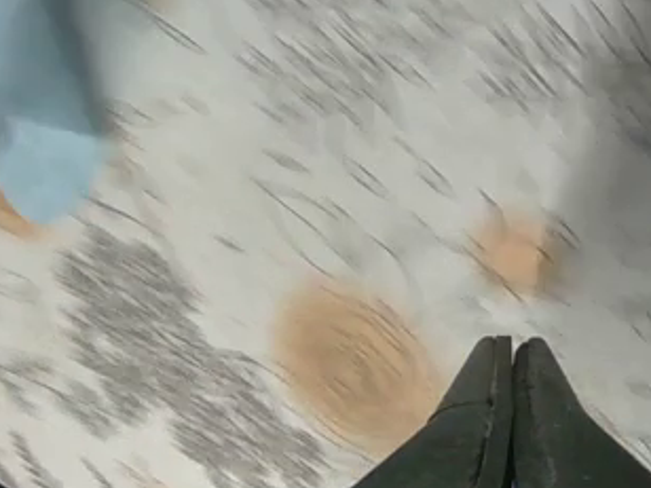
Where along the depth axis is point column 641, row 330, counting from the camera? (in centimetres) 15.3 centimetres
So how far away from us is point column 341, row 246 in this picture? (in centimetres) 18.8 centimetres
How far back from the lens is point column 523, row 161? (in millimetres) 155 millimetres
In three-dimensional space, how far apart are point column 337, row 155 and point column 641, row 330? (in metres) 0.067 metres
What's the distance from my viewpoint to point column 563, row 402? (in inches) 4.3 inches
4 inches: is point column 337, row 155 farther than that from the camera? yes
